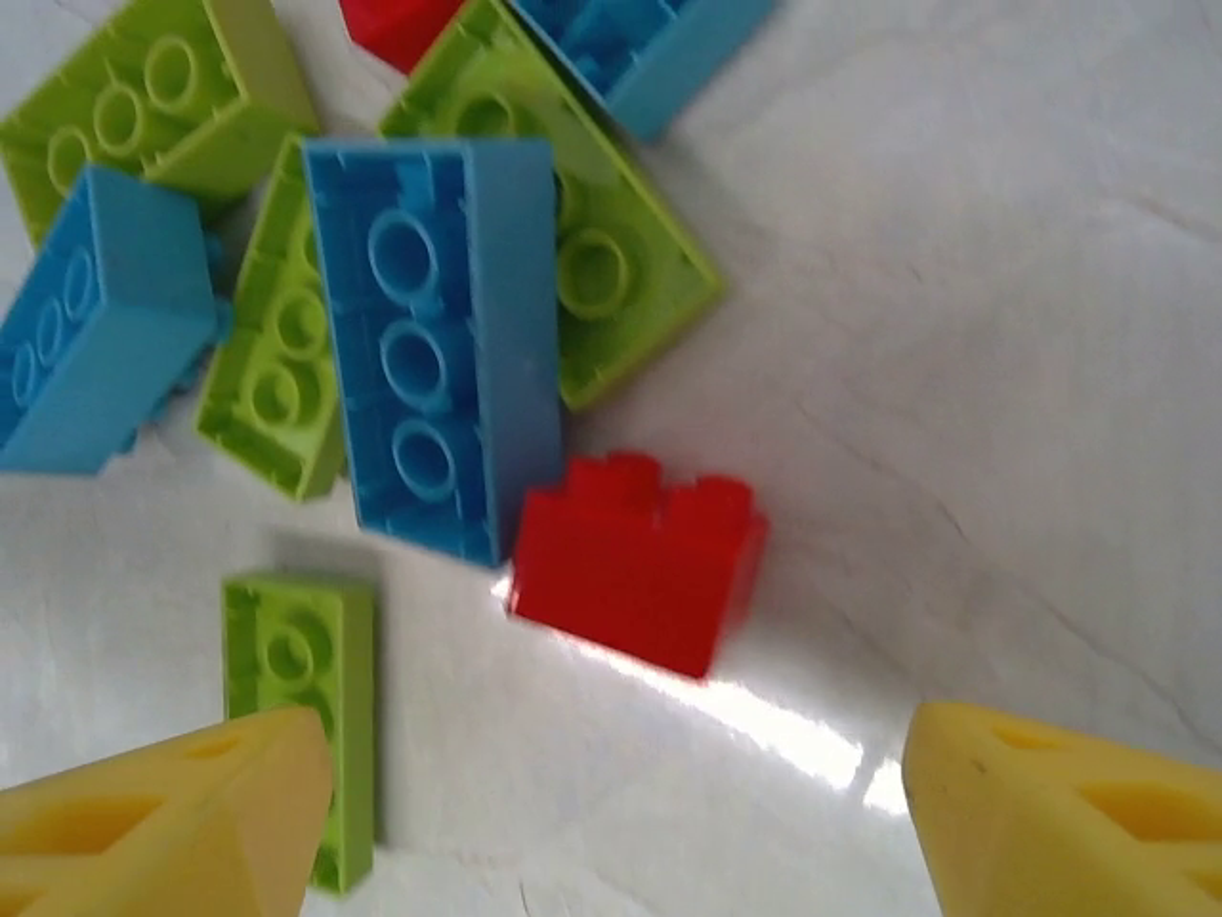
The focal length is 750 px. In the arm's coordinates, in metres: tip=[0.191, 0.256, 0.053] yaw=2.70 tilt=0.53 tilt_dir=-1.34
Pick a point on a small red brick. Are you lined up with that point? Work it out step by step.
Small red brick: at (640, 554)
Where the gripper would land: (696, 645)
Offset right in the picture ≈ 0.000 m
Offset up in the picture ≈ 0.022 m
Picture right, in the arm's axes = (cos(yaw), sin(yaw)) = (cos(2.70), sin(2.70)) = (-0.904, 0.427)
Picture up, in the arm's axes = (-sin(yaw), cos(yaw)) = (-0.427, -0.904)
Move = offset right × picture right + offset up × picture up = 0.000 × (-0.904, 0.427) + 0.022 × (-0.427, -0.904) = (-0.009, -0.020) m
Target = tip + move = (0.191, 0.256) + (-0.009, -0.020) = (0.182, 0.236) m
Distance to move = √((-0.009)² + (-0.020)²) = 0.022 m
Lined up (within 0.02 m)? 0.022 ≥ 0.02, so no
